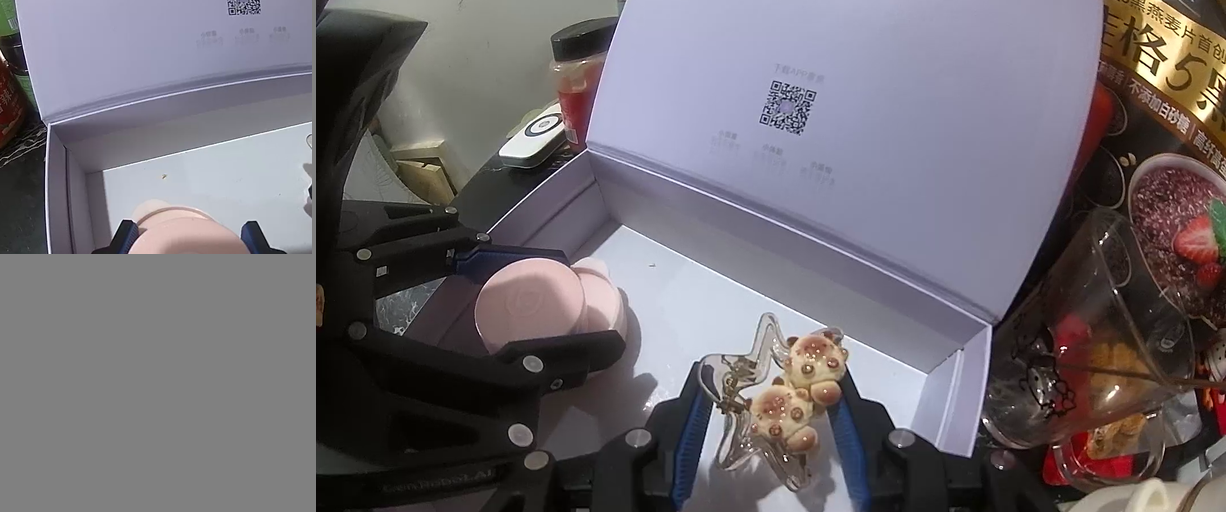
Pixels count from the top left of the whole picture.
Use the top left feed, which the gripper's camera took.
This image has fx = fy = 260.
Query: distance camera the open white box at (x=58, y=189)
Result: Its depth is about 11.5 centimeters.
Query: Give the depth of pixel (x=297, y=69) relative to the camera.
Result: Maybe 13.7 centimeters.
Query: Given pixel (x=70, y=95) and pixel (x=113, y=229), return the one closer to the camera.
Result: It looks like pixel (x=70, y=95) is nearer.
Query: Tell me the distance from the camera to pixel (x=207, y=181).
Result: Pixel (x=207, y=181) sits about 16.0 centimeters away.
Query: From this vantage point, how far off is pixel (x=46, y=237)?
Result: It's about 15.0 centimeters away.
